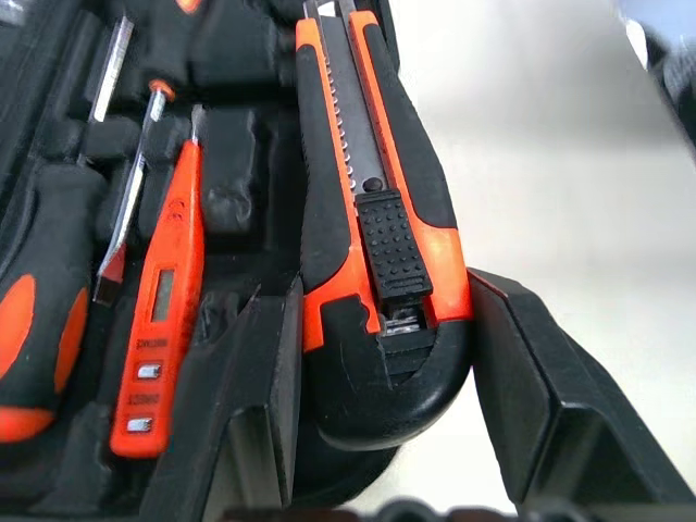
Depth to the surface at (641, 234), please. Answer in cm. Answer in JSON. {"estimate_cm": 15.4}
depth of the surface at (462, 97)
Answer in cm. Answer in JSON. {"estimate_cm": 18.9}
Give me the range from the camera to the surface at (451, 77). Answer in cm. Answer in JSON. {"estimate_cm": 19.5}
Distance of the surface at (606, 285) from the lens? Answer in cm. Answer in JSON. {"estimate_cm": 14.6}
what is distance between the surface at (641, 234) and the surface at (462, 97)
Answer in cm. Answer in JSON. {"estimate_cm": 9.1}
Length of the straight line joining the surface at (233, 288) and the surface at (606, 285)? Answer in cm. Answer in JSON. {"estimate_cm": 12.6}
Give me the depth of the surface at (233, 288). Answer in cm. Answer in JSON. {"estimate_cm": 13.9}
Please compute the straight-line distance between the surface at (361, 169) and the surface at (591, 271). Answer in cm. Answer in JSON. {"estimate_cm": 9.2}
